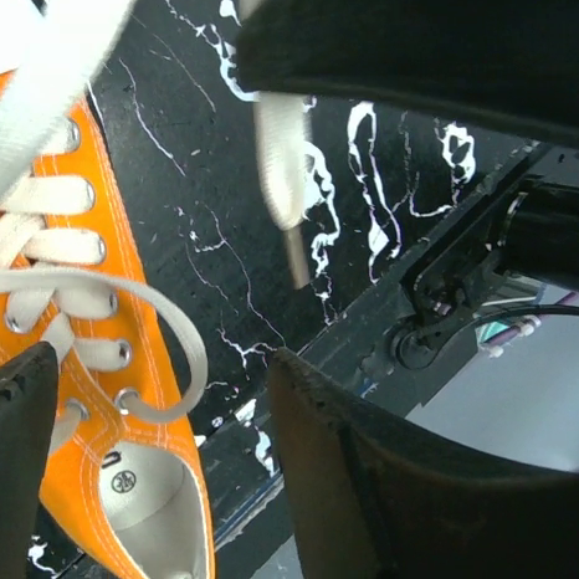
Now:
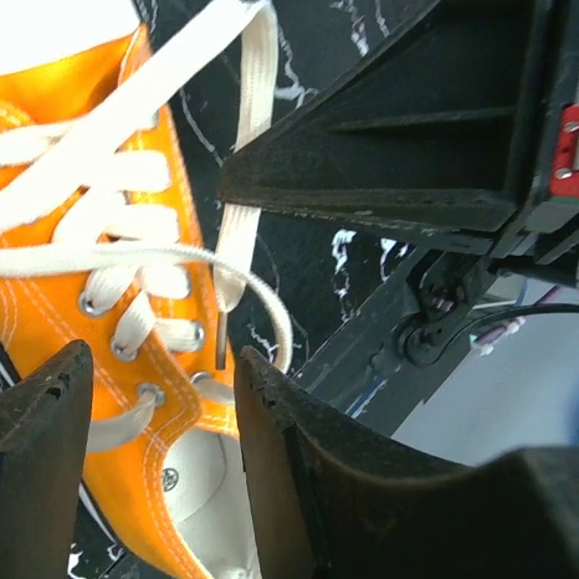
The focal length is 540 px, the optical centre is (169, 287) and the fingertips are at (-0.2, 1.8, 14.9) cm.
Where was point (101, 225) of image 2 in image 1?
[16, 249]
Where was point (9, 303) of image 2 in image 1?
out of view
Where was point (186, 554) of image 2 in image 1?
[125, 559]
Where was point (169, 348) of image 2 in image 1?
[88, 368]
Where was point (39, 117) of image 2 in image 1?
out of view
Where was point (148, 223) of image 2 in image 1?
[66, 246]
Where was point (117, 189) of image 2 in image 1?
[33, 213]
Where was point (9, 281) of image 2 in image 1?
out of view
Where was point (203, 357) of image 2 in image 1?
[130, 375]
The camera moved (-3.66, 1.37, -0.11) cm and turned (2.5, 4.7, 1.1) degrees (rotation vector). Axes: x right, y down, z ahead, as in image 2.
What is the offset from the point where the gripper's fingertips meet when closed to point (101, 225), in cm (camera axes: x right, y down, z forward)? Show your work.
In image 1: (16, 249)
Lens distortion: small
Without the rotation = (16, 249) rotated by (-2.5, -4.7, -1.1) degrees = (-33, 275)
Parallax in x = -33 − 101 = -134 px
Pixels from centre = -33 − 169 = -202 px
Depth = (focal length × move right − pixels from centre × move ahead) ÷ parallax = (540 × (-3.66) − (-202) × (-0.11)) ÷ (-134) = (-1976.4 − 22.22) ÷ (-134) = -1998.62 ÷ (-134) = 14.9 cm
Right of the camera = (x − centre x) × depth ÷ focal length = (101 − 169) × 14.9 ÷ 540 = -1.9 cm
Down from the camera = (y − centre y) × depth ÷ focal length = (225 − 287) × 14.9 ÷ 540 = -1.7 cm
Offset = (right, down, depth) − fingertips = (-1.9, -1.7, 14.9) − (-0.2, 1.8, 14.9) = (-1.7, -3.5, 0.0) cm
Between the fingers? no
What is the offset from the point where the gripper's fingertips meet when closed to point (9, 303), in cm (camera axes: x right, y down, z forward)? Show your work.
In image 1: out of view, so can't triangulate
Depth ≈ 15.5 cm
Right of the camera = (x − centre x) × depth ÷ focal length = (9 − 169) × 15.5 ÷ 540 = -4.6 cm
Down from the camera = (y − centre y) × depth ÷ focal length = (303 − 287) × 15.5 ÷ 540 = 0.5 cm
Offset = (right, down, depth) − fingertips = (-4.6, 0.5, 15.5) − (-0.2, 1.8, 14.9) = (-4.4, -1.3, 0.6) cm
Between the fingers? maybe
